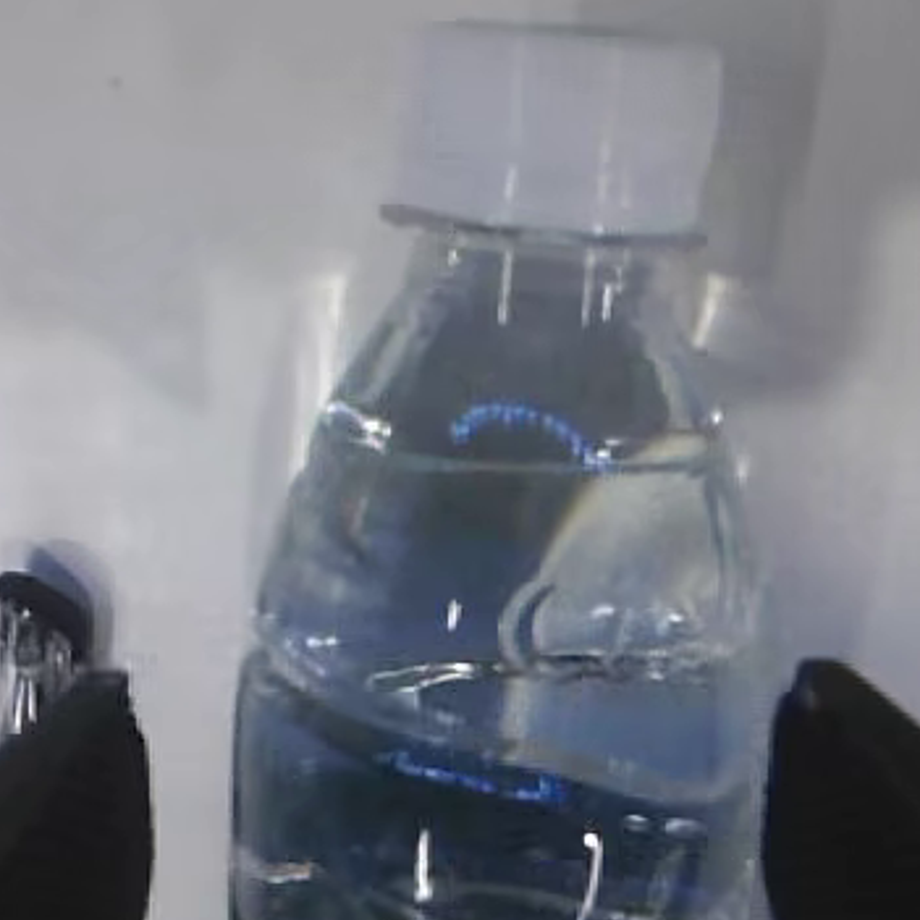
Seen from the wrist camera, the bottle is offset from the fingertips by 0.006 m right.
